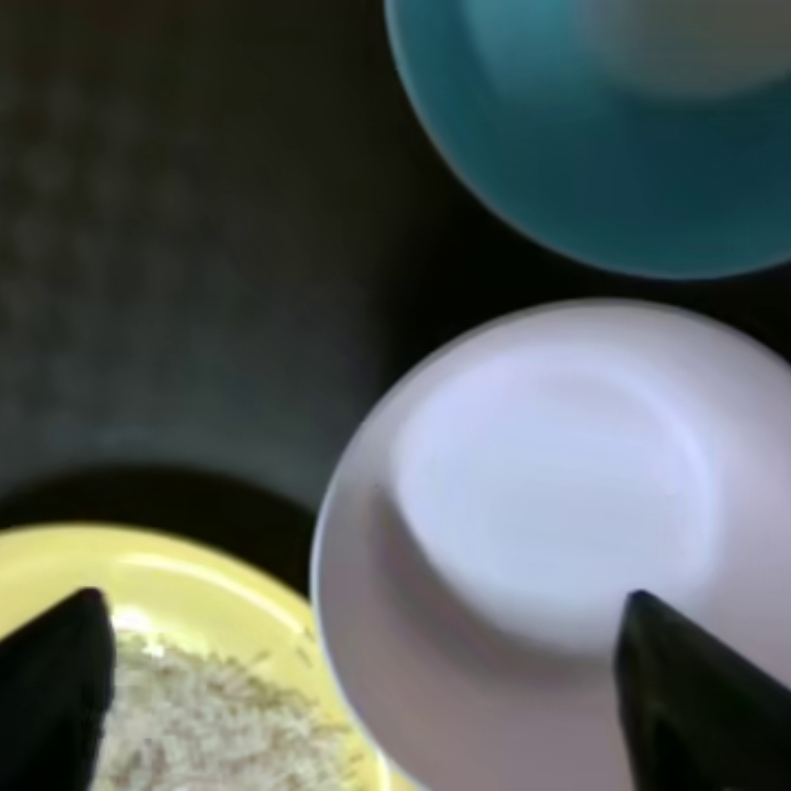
With the gripper held still, toward which side of the image should the light blue bowl at column 666, row 190 be moved to come in line with it? Answer: Left.
Relative to the yellow plate at column 190, row 596, how far left/right, up/down and forward/back is the light blue bowl at column 666, row 190, using the camera's directions? Measure in cm. Answer: Right: 12.5 cm; up: 10.8 cm; back: 1.7 cm.
